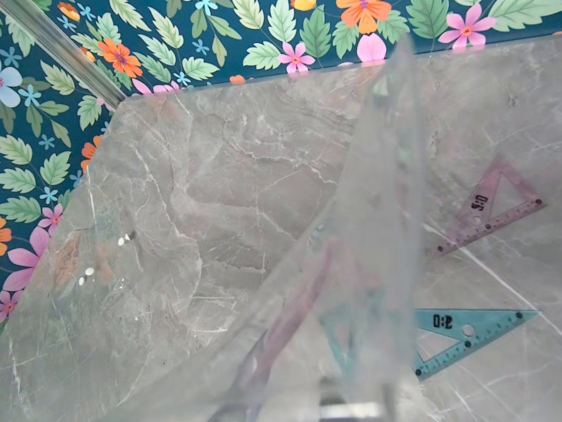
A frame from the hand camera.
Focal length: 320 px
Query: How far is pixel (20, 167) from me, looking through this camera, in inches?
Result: 24.4 inches
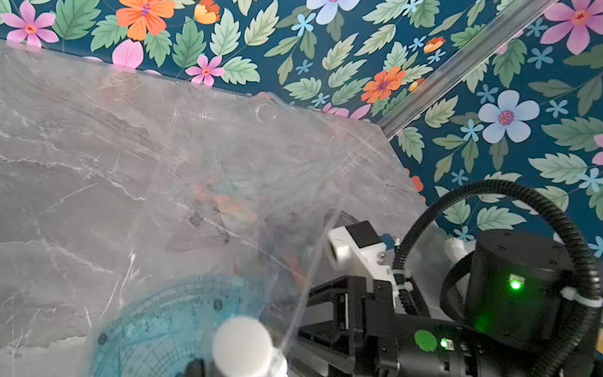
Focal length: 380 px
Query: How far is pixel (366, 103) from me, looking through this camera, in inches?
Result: 31.8 inches
